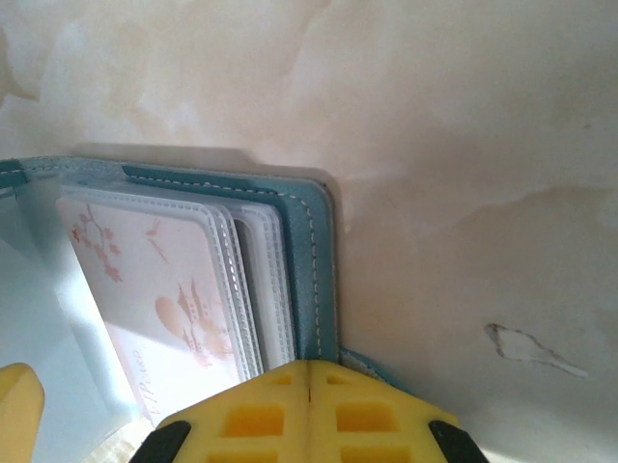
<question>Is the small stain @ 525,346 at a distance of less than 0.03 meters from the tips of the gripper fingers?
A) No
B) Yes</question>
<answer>A</answer>
